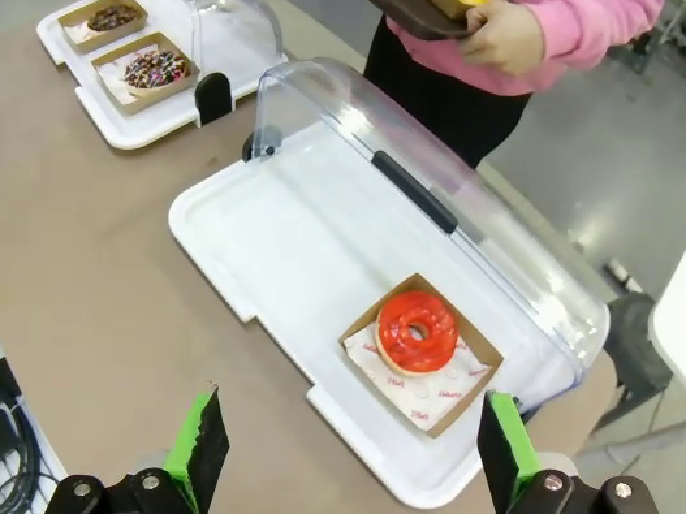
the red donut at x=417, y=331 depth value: 50.3 cm
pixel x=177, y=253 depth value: 53.2 cm
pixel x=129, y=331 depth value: 47.6 cm
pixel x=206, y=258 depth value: 50.6 cm
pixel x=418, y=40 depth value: 79.7 cm
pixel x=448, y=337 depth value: 49.4 cm
